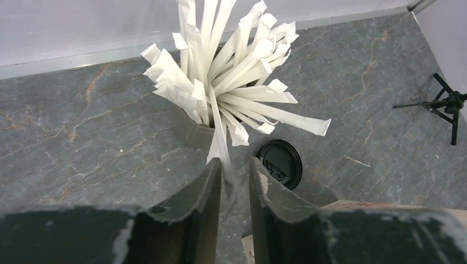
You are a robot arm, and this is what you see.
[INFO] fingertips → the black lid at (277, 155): 11.6 in
